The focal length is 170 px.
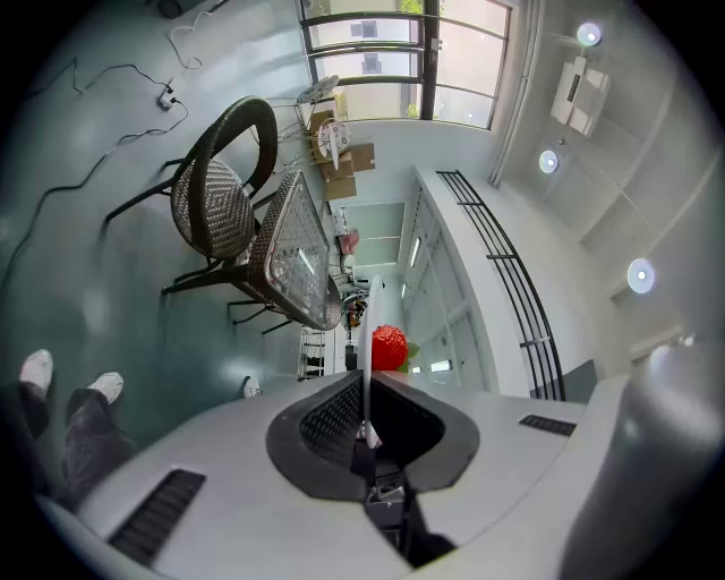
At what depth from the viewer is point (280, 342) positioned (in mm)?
1526

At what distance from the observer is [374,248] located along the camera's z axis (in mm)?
6521

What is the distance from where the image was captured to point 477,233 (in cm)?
274.3

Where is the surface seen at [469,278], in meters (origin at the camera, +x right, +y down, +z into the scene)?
(1.461, -0.145, 2.147)

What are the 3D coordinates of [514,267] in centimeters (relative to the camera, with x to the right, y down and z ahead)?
(253.2, -34.7, 231.5)

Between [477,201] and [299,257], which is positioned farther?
[477,201]

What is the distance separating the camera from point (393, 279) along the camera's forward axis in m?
7.32

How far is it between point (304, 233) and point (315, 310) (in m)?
0.38

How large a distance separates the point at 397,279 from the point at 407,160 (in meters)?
4.64

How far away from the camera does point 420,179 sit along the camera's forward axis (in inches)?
138.05

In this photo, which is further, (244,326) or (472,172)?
(472,172)

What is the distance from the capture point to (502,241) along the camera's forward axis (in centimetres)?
263.8

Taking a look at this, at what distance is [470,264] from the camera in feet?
7.36

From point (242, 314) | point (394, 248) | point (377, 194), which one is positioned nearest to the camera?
point (242, 314)

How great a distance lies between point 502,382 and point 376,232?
5424 mm

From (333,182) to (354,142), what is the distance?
3.724 ft

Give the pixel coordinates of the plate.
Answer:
(368, 375)

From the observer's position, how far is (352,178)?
12.979 ft
